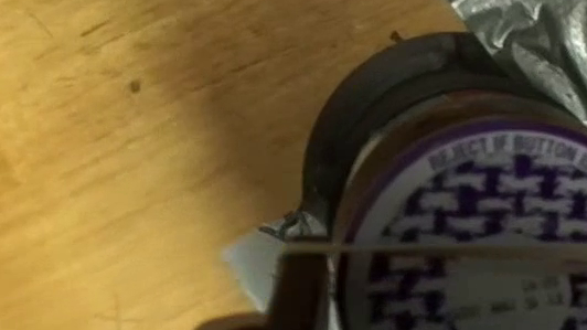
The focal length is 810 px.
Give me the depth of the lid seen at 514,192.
Roughly 14.8 cm from the viewpoint.

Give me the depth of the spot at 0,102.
Roughly 29.8 cm from the viewpoint.

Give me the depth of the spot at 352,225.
Roughly 15.2 cm from the viewpoint.

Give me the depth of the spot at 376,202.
Roughly 15.0 cm from the viewpoint.

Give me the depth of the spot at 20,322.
Roughly 30.9 cm from the viewpoint.

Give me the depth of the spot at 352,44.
Roughly 28.1 cm from the viewpoint.

